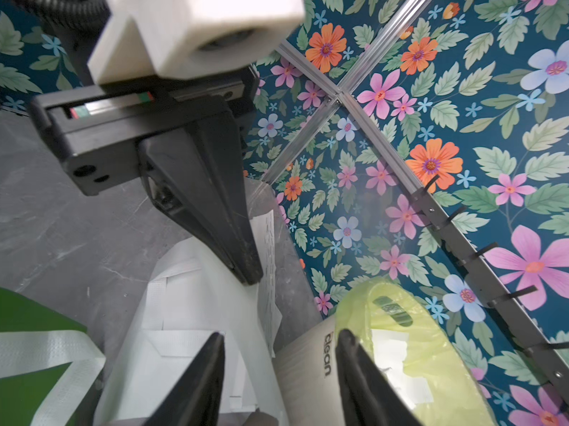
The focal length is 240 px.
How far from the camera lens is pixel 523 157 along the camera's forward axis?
0.461 meters

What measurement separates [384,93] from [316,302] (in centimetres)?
59.9

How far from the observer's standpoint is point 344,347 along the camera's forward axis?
7.9 centimetres

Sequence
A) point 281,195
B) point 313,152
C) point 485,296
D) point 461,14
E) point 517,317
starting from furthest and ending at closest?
point 281,195 → point 313,152 → point 461,14 → point 485,296 → point 517,317

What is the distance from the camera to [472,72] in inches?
20.88

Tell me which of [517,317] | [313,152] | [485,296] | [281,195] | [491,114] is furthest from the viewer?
[281,195]

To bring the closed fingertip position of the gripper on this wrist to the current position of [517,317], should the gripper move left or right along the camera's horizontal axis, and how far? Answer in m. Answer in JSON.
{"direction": "right", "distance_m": 0.390}

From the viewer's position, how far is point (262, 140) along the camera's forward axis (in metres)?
0.823

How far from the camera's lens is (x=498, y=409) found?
45.0 centimetres

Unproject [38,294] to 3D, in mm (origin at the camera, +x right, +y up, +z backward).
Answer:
(-362, -112, -338)

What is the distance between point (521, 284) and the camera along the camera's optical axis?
44.9 centimetres

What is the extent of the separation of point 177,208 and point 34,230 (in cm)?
43.0

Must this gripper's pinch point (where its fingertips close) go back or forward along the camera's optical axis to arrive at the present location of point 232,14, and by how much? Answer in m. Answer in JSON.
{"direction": "back", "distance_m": 0.044}

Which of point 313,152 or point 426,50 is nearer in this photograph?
point 426,50

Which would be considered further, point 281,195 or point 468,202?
point 281,195

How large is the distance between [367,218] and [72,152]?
2.193 feet

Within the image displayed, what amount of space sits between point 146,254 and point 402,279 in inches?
22.91

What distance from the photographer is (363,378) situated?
64 mm

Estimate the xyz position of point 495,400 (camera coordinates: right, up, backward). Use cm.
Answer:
(37.9, -31.8, -45.4)

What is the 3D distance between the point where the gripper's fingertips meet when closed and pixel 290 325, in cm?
57.2

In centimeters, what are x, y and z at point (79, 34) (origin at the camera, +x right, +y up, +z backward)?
(-9.0, 7.3, -9.9)

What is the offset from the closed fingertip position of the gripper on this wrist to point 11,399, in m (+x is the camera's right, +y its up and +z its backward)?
(-0.186, -0.072, -0.064)

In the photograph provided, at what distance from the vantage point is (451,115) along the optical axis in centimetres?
55.1

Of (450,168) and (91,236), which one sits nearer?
(91,236)

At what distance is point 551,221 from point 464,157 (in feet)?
0.575

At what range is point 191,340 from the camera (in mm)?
287

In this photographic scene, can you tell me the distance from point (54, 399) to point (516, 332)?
0.611 meters
